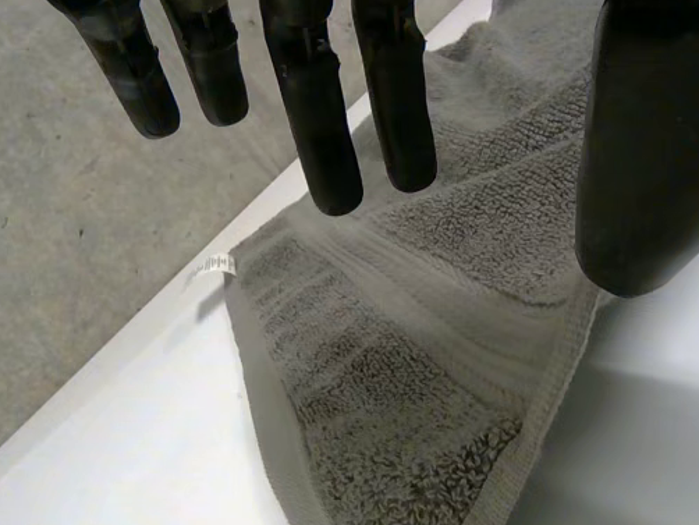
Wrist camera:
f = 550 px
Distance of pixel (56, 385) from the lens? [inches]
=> Somewhere near 22.9 in.
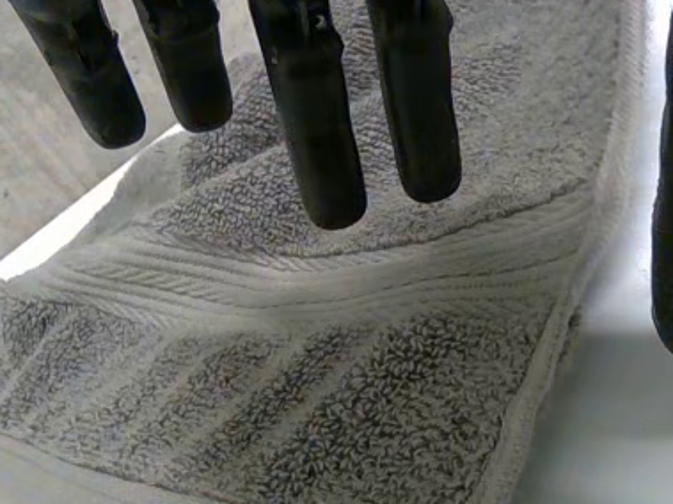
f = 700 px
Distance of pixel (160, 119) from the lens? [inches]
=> Somewhere near 26.9 in.
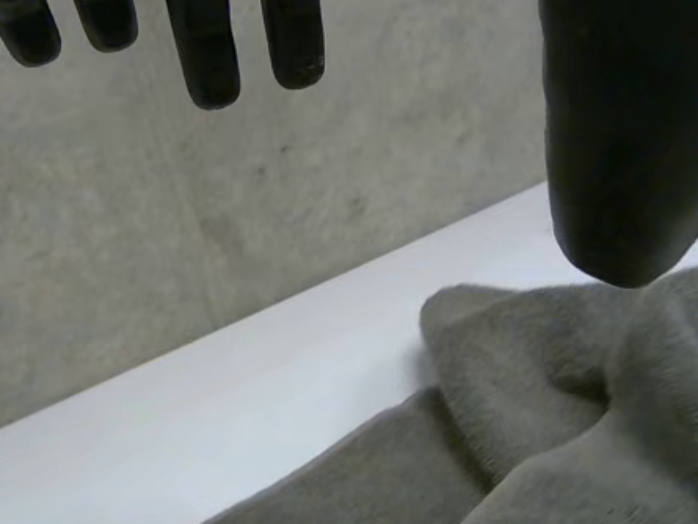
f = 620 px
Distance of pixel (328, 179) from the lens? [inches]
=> Somewhere near 29.5 in.
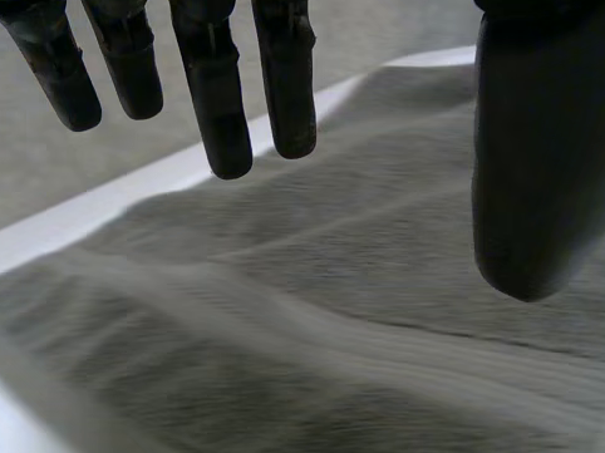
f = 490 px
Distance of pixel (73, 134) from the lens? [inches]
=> Somewhere near 24.2 in.
